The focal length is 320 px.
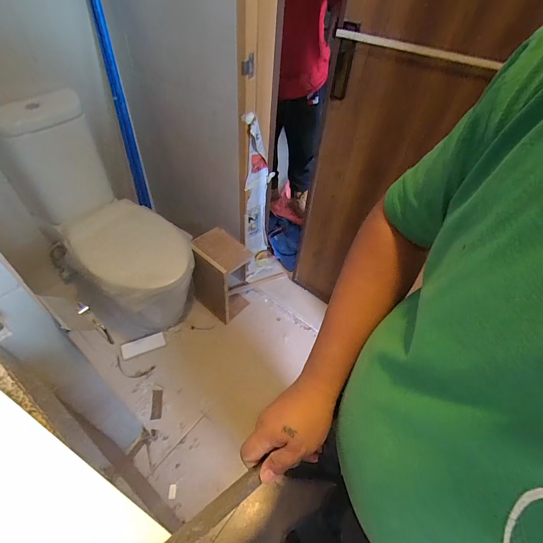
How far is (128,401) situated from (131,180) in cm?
95.8

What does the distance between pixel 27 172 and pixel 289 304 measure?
125.1 cm

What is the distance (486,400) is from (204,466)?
4.039ft

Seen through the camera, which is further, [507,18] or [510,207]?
[507,18]

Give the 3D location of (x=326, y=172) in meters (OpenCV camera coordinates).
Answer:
(0.190, -0.341, 1.082)

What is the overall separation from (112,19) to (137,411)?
136.4cm

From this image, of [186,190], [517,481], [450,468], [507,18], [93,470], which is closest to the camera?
[517,481]

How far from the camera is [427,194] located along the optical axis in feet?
1.010

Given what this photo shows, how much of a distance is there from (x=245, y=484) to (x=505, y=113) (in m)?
0.414

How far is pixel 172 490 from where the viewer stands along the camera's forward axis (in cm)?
110.1

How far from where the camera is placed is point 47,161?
1261mm

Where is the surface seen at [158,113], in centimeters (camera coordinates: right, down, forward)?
(-45.2, -63.3, 126.4)

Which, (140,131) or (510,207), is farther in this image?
(140,131)

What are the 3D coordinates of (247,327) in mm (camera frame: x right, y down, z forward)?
(-121, 278, 1568)

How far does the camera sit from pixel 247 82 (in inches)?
39.22

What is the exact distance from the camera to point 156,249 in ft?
4.086

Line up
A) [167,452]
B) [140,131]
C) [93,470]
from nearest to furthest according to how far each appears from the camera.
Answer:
[93,470], [167,452], [140,131]

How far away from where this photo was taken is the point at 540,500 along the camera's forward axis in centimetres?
15.4

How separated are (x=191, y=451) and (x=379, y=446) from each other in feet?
3.711

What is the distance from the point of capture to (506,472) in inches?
6.67

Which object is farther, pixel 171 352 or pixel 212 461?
pixel 171 352

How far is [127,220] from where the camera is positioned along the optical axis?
4.260 feet

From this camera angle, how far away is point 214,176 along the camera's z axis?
1552 millimetres
